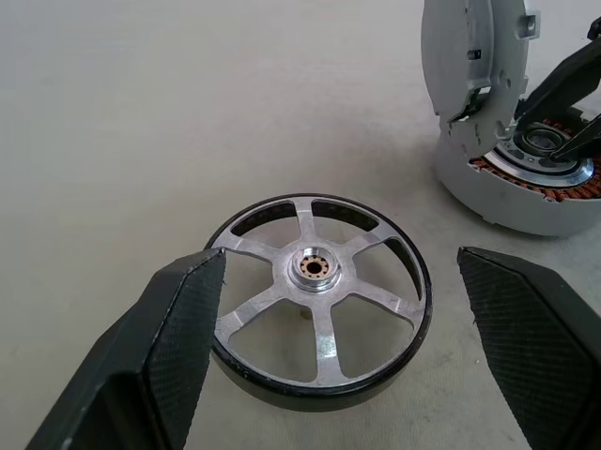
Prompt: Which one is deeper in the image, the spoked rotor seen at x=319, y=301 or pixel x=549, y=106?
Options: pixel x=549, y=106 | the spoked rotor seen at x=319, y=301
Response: pixel x=549, y=106

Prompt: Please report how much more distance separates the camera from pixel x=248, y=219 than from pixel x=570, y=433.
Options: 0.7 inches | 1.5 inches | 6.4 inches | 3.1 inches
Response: 3.1 inches

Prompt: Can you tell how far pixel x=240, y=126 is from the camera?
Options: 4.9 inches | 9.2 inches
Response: 9.2 inches

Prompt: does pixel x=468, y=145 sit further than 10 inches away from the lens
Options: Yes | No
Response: No

